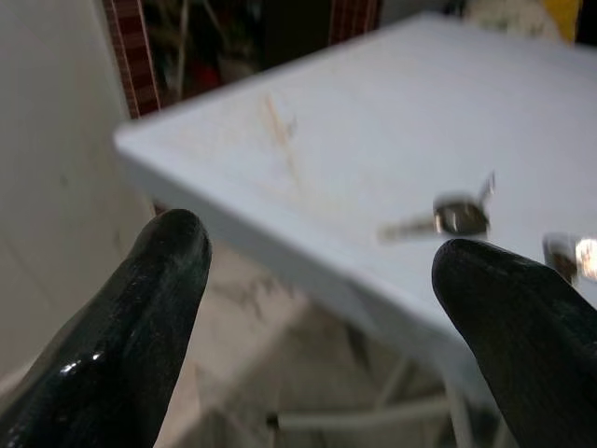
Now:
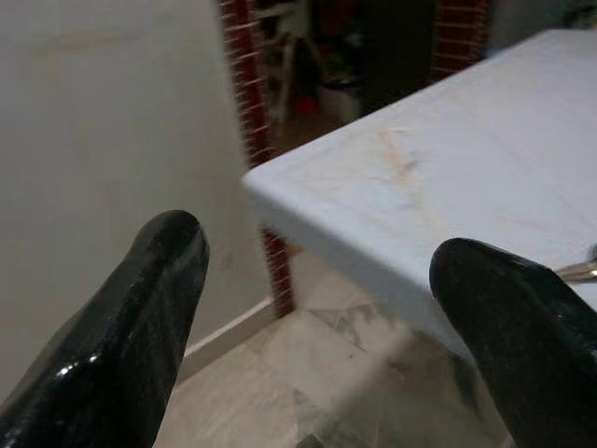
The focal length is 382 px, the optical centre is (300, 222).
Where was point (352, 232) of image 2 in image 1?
[223, 196]
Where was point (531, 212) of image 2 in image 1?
[391, 175]
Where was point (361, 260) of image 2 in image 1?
[231, 223]
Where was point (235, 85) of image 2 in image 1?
[115, 44]
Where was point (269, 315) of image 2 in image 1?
hidden
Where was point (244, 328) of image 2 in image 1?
hidden
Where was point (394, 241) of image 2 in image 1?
[264, 203]
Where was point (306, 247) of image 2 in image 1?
hidden
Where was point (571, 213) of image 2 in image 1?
[424, 176]
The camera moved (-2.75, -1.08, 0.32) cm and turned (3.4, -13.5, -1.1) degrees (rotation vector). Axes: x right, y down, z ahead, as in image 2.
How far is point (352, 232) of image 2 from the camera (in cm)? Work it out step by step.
In image 1: (223, 196)
Lens distortion: small
Corrected for the turn = (223, 196) rotated by (-3.4, 13.5, 1.1) degrees = (314, 219)
Parallax in x = 314 - 352 = -38 px
Pixels from centre = 314 - 300 = 14 px
Depth = (focal length × move right - pixels from centre × move ahead) / parallax = (382 × (-2.75) - 14 × 0.32) / (-38) = (-1050.5 - 4.48) / (-38) = -1054.98 / (-38) = 27.8 cm
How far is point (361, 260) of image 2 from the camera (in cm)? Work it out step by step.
In image 1: (231, 223)
Lens distortion: small
Corrected for the turn = (231, 223) rotated by (-3.4, 13.5, 1.1) degrees = (322, 245)
Parallax in x = 322 - 361 = -39 px
Pixels from centre = 322 - 300 = 22 px
Depth = (focal length × move right - pixels from centre × move ahead) / parallax = (382 × (-2.75) - 22 × 0.32) / (-39) = (-1050.5 - 7.04) / (-39) = -1057.54 / (-39) = 27.1 cm
